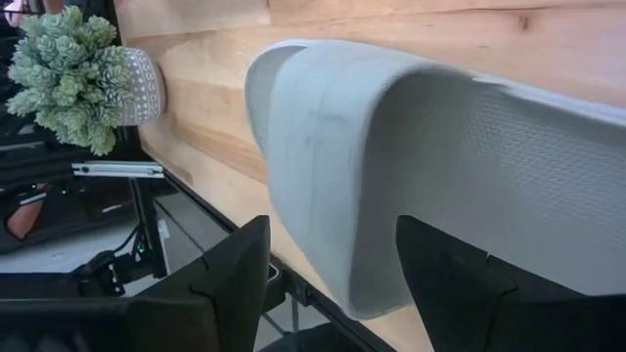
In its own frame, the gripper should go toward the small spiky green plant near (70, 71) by 0.25 meters to the left and 0.04 meters up.
